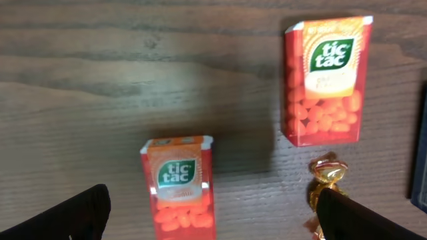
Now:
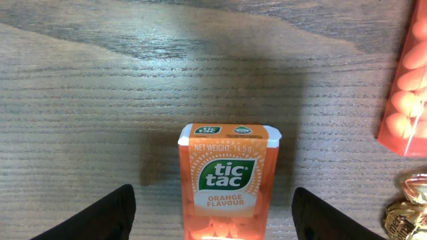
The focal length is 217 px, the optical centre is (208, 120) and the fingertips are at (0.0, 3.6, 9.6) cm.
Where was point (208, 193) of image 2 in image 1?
[166, 188]
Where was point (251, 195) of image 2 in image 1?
[198, 187]
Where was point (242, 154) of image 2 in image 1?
[185, 156]
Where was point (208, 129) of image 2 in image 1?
[162, 141]
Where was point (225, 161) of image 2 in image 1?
[174, 162]
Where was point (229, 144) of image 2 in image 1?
[175, 149]
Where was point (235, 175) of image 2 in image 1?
[183, 172]
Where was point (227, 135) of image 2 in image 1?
[174, 144]
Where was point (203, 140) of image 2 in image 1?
[156, 148]
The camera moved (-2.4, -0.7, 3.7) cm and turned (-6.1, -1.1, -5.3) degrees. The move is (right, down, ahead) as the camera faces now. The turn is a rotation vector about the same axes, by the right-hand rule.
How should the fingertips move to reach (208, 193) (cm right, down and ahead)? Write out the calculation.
In image 1: (166, 188)
Lens distortion: small
With the camera's turn undone = (166, 188) rotated by (6.1, 1.1, 5.3) degrees = (166, 159)
Disparity in x = 166 - 208 = -42 px
Pixels from centre = 166 - 208 = -42 px
Depth = (focal length × move right - pixels from centre × move ahead) / disparity = (217 × (-2.4) - (-42) × 3.7) / (-42) = (-520.8 - (-155.4)) / (-42) = -365.4 / (-42) = 8.7 cm
Right of the camera = (x - centre x) × depth / focal length = (208 - 208) × 8.7 / 217 = 0.0 cm
Down from the camera = (y - centre y) × depth / focal length = (193 - 120) × 8.7 / 217 = 2.9 cm
Offset = (right, down, depth) - fingertips = (0.0, 2.9, 8.7) - (0.0, 3.6, 9.6) = (0.0, -0.7, -0.9) cm
Between the fingers? maybe
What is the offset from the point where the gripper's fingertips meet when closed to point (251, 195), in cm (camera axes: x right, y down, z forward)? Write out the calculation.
In image 1: (198, 187)
Lens distortion: small
With the camera's turn undone = (198, 187) rotated by (6.1, 1.1, 5.3) degrees = (197, 161)
Disparity in x = 197 - 251 = -54 px
Pixels from centre = 197 - 208 = -11 px
Depth = (focal length × move right - pixels from centre × move ahead) / disparity = (217 × (-2.4) - (-11) × 3.7) / (-54) = (-520.8 - (-40.7)) / (-54) = -480.1 / (-54) = 8.9 cm
Right of the camera = (x - centre x) × depth / focal length = (251 - 208) × 8.9 / 217 = 1.8 cm
Down from the camera = (y - centre y) × depth / focal length = (195 - 120) × 8.9 / 217 = 3.1 cm
Offset = (right, down, depth) - fingertips = (1.8, 3.1, 8.9) - (0.0, 3.6, 9.6) = (1.8, -0.5, -0.7) cm
Between the fingers? yes
